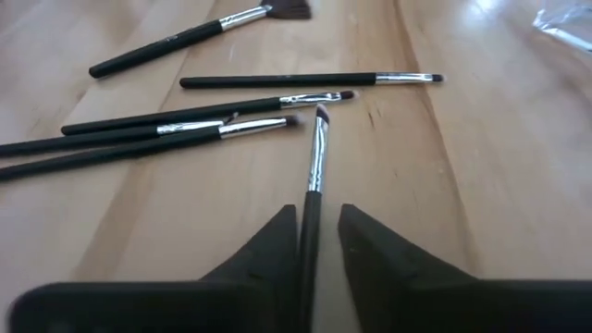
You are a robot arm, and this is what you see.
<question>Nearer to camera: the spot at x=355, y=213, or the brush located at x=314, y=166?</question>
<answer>the spot at x=355, y=213</answer>
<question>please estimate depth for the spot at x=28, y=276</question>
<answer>approximately 10.2 cm</answer>
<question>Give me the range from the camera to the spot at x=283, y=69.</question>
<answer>approximately 16.9 cm</answer>
